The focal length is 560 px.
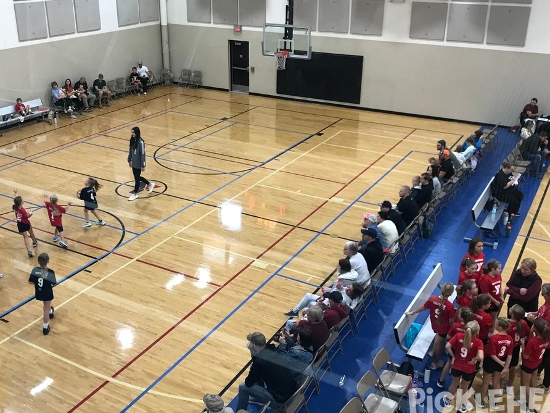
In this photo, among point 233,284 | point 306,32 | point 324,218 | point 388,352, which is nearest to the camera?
point 388,352

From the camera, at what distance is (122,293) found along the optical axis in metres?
9.76

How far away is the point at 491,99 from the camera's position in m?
19.5

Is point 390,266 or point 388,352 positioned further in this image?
point 390,266

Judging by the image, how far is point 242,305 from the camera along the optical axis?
9509 millimetres

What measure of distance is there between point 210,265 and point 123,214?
3.13 meters

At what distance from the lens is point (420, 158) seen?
16.6m

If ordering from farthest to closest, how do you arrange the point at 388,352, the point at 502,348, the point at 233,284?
the point at 233,284 > the point at 388,352 > the point at 502,348

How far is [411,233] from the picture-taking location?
446 inches

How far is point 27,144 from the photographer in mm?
17303

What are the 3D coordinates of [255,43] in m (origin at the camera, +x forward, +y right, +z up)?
(23.03, -0.81, 6.75)

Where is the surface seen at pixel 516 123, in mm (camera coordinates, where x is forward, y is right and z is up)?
(19290, 8235, 2848)

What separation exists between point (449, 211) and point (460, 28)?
8.90 meters

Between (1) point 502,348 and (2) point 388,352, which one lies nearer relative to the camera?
(1) point 502,348

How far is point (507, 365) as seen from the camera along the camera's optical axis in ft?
23.4

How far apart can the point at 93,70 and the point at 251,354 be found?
17.6 meters

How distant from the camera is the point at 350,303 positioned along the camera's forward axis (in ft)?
28.1

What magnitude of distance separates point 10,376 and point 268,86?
58.0 ft

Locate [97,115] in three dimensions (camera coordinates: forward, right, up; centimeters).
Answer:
(2060, -661, 338)

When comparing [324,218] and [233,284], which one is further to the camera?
[324,218]

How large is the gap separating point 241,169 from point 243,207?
261cm

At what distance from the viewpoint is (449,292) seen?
7.38 meters

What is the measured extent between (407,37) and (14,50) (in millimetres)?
13669
